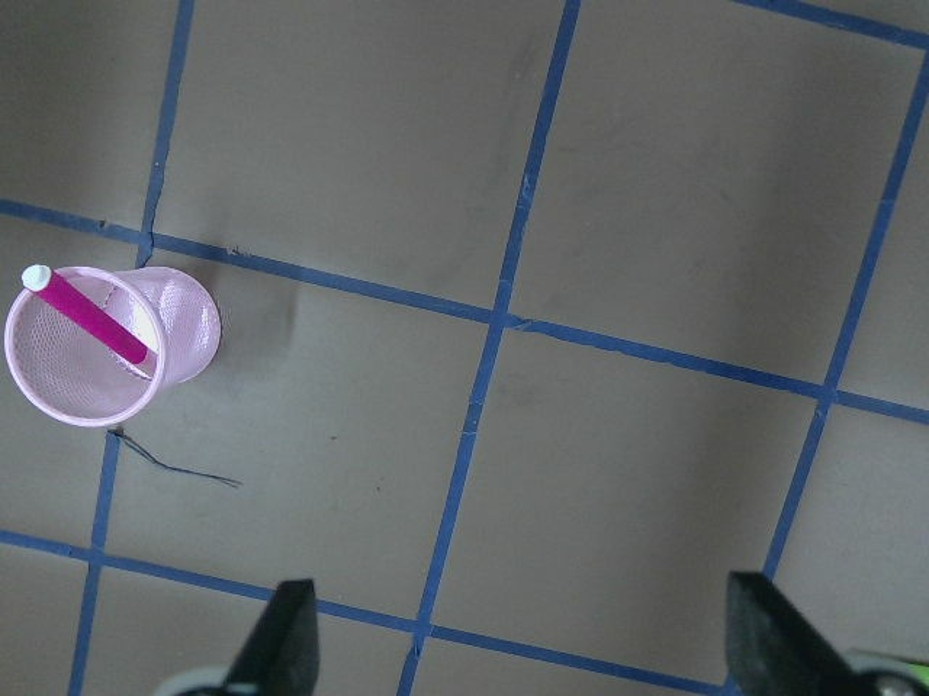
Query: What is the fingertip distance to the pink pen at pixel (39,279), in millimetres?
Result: My estimate: 312 millimetres.
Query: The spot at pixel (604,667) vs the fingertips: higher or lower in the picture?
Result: The spot at pixel (604,667) is lower in the picture.
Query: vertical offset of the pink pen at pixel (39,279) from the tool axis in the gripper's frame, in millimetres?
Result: It's 72 millimetres up.
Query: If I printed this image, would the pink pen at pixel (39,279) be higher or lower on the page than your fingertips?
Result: The pink pen at pixel (39,279) is higher in the image.
